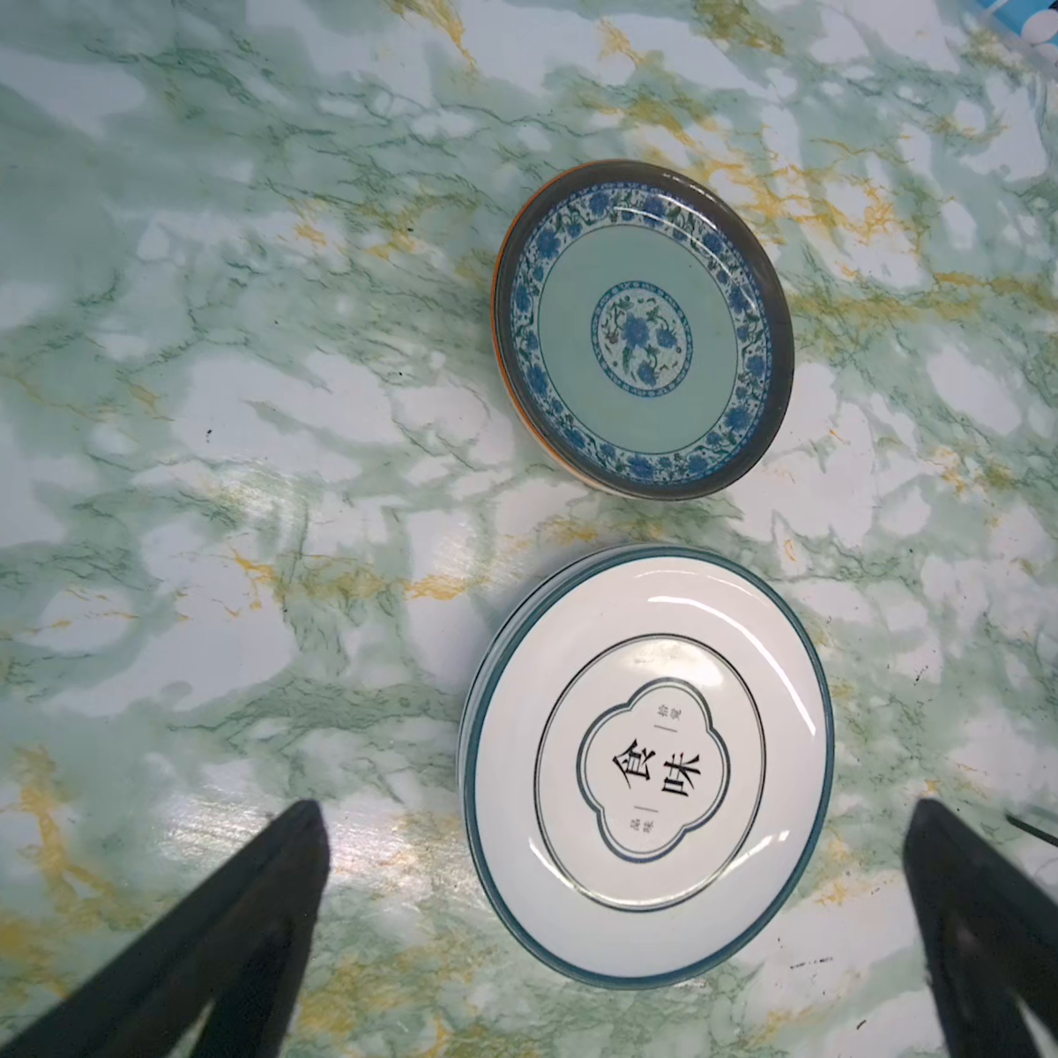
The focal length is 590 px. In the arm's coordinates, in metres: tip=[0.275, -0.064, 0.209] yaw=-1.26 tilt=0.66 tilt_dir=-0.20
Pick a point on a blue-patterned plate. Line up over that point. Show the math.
Blue-patterned plate: pixel (643, 328)
Going straight down, the gripper lands at: (456, 652)
Offset right in the image ≈ 0.082 m
Offset up in the image ≈ 0.145 m
Image right, in the arm's axes = (cos(yaw), sin(yaw)) = (cos(-1.26), sin(-1.26)) = (0.306, -0.952)
Image up, in the arm's axes = (-sin(yaw), cos(yaw)) = (0.952, 0.306)
Move = offset right · image right + offset up · image up = 0.082 · (0.306, -0.952) + 0.145 · (0.952, 0.306) = (0.163, -0.034) m
New position = tip + move = (0.275, -0.064) + (0.163, -0.034) = (0.438, -0.098) m
Length of the move = √(0.163² + (-0.034)²) = 0.167 m
Lined up to begin with (within 0.02 m)? 0.167 ≥ 0.02, so no
